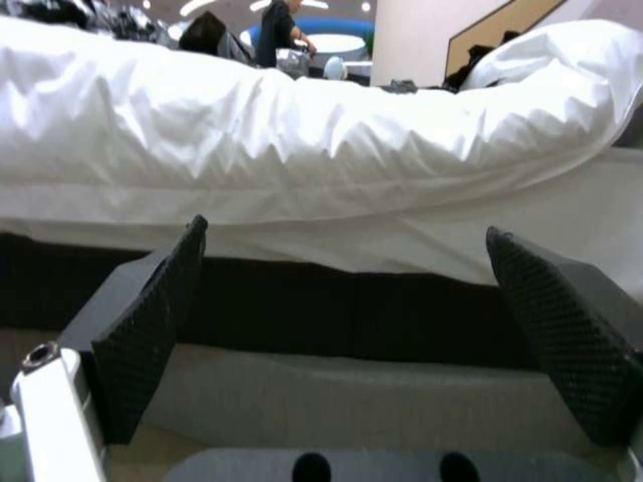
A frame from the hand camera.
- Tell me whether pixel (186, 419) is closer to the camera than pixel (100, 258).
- No
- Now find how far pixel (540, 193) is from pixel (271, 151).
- 44.6 cm
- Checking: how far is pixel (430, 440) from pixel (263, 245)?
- 41.7 cm
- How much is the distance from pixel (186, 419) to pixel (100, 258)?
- 27.8 cm
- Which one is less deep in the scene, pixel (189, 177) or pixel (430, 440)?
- Pixel (189, 177)
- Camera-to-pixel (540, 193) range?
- 54.1 cm
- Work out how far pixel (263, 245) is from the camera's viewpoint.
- 50.1 cm
